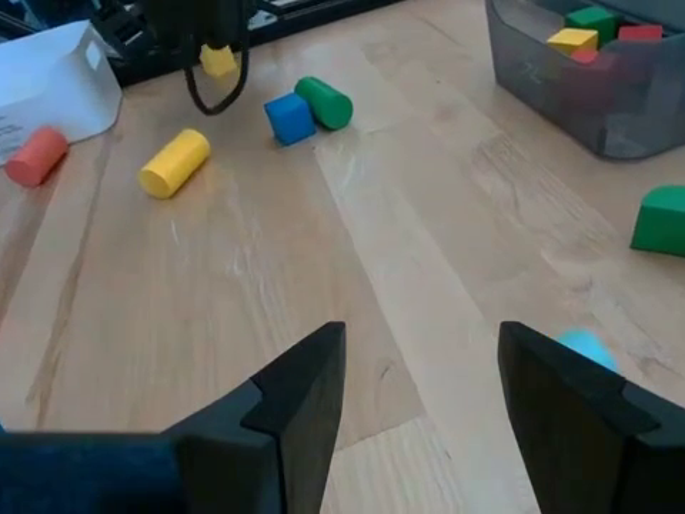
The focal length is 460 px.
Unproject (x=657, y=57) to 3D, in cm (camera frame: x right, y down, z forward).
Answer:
(17.0, -10.8, 23.5)

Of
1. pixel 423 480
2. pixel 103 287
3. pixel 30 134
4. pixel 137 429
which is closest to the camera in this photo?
pixel 423 480

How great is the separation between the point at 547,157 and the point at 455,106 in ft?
0.355

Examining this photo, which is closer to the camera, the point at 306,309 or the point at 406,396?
the point at 406,396

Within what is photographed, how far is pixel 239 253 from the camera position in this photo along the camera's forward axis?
1.040ft

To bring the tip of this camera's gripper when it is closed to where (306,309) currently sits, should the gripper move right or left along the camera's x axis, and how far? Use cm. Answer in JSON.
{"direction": "left", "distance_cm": 3.9}

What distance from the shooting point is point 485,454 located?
0.606ft

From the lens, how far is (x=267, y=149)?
0.411 meters

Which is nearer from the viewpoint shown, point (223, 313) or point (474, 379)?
point (474, 379)

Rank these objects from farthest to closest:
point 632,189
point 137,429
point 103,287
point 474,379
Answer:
point 103,287
point 632,189
point 137,429
point 474,379

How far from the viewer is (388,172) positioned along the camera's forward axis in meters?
0.344

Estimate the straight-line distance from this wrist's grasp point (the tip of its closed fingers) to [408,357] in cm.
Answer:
12.3

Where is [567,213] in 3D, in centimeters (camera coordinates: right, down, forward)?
(13.6, -2.6, 27.0)

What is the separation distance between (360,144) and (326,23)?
0.335m

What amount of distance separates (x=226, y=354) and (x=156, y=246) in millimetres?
129

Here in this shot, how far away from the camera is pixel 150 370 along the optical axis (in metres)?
0.262

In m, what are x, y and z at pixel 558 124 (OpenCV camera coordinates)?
(0.160, -0.098, 0.329)

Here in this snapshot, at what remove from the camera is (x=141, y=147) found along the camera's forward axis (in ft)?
1.543

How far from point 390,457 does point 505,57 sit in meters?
0.323

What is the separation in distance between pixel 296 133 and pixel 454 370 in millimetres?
261

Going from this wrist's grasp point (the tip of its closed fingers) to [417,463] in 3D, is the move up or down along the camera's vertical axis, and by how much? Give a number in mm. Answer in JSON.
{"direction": "down", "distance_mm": 67}

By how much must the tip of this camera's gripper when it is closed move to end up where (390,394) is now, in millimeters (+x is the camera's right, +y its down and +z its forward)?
(4, 45, 107)

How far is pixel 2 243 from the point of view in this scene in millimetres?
399

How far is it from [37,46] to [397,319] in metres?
0.548

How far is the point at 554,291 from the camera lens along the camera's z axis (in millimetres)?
232

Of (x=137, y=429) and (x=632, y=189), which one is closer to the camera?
(x=137, y=429)

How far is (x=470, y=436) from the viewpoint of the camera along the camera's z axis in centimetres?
19.1
